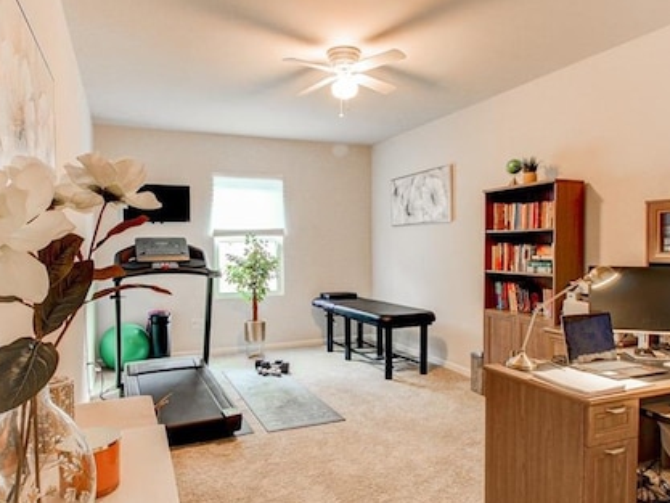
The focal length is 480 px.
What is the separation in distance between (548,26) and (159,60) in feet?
8.84

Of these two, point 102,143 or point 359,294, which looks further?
point 359,294

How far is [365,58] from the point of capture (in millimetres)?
3244

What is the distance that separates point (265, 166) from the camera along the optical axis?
6.12m

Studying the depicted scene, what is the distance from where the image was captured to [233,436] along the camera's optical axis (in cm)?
336

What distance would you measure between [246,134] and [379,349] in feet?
10.0

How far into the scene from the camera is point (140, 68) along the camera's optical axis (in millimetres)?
3748

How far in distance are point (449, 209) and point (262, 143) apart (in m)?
2.52

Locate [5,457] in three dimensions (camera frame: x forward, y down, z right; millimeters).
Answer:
(770, 332, -532)

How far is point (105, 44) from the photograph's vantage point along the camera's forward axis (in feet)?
10.9

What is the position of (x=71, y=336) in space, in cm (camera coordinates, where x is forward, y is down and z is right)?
(284, 51, -156)

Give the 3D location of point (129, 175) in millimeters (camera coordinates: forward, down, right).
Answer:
(854, -133, -363)

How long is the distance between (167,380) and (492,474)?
2.82 m

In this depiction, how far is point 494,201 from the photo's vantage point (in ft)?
14.2

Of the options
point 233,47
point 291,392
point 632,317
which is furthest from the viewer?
point 291,392

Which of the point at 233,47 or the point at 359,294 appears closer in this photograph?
the point at 233,47

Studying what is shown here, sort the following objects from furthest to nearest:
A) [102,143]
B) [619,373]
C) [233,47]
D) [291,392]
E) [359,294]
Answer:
[359,294], [102,143], [291,392], [233,47], [619,373]

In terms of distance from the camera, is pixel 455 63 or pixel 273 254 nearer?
pixel 455 63

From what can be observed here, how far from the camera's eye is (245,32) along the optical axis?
10.2 feet

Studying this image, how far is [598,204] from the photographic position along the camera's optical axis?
3600mm

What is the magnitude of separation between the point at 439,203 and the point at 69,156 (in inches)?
141

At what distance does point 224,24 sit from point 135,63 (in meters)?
1.03

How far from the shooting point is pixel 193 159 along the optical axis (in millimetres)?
5788
